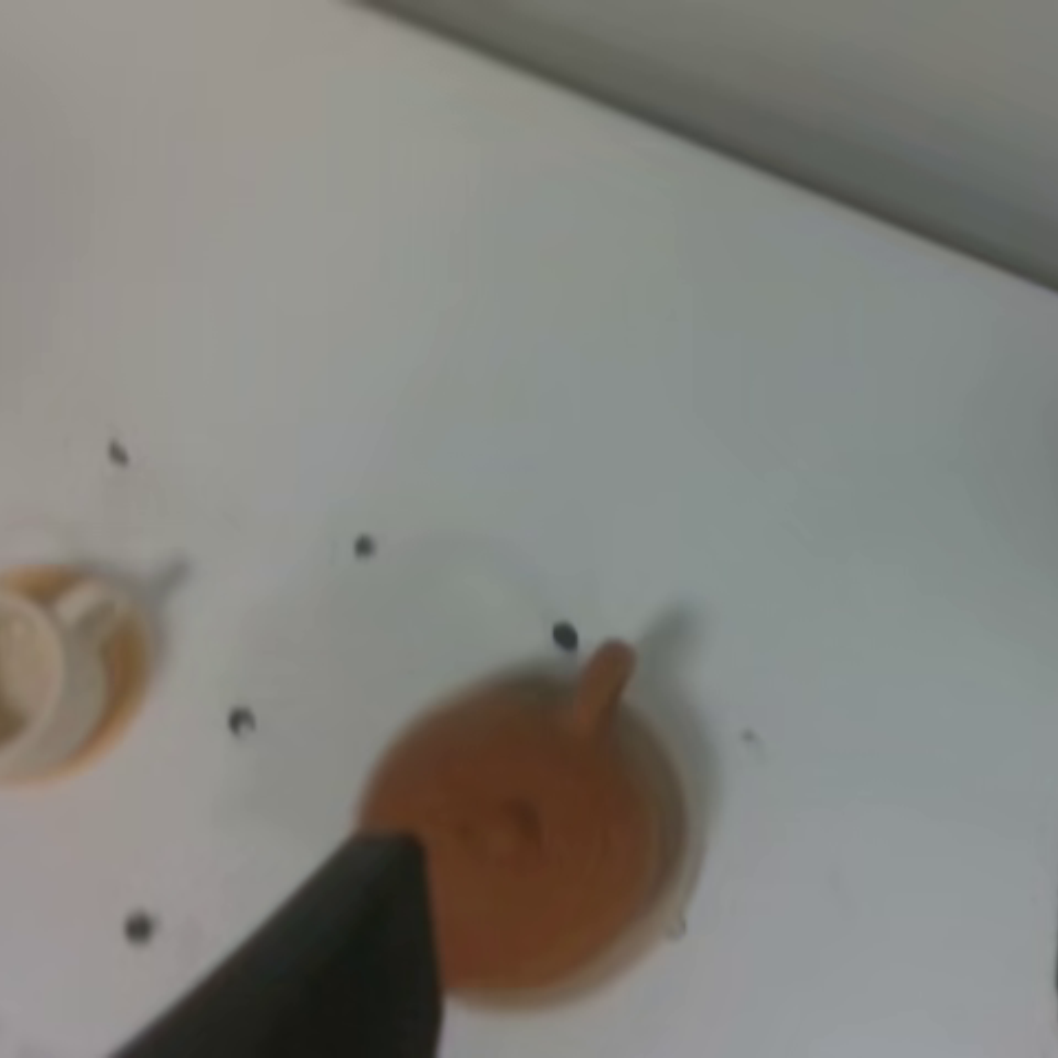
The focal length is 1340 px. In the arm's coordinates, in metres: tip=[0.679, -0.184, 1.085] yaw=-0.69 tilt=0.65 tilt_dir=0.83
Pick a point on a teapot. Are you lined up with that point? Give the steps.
Teapot: at (527, 825)
Spot straight below the gripper: (622, 880)
Gap right in the picture ~ -0.028 m
Gap up in the picture ~ 0.016 m
Picture right, in the arm's axes = (cos(yaw), sin(yaw)) = (cos(-0.69), sin(-0.69)) = (0.771, -0.637)
Picture up, in the arm's axes = (-sin(yaw), cos(yaw)) = (0.637, 0.771)
Move = gap right * picture right + gap up * picture up = -0.028 * (0.771, -0.637) + 0.016 * (0.637, 0.771) = (-0.011, 0.030) m
New position = tip + move = (0.679, -0.184) + (-0.011, 0.030) = (0.668, -0.154) m
Distance to move = sqrt((-0.011)**2 + 0.030**2) = 0.032 m
Lined up (within 0.02 m)? 0.032 >= 0.02, so no
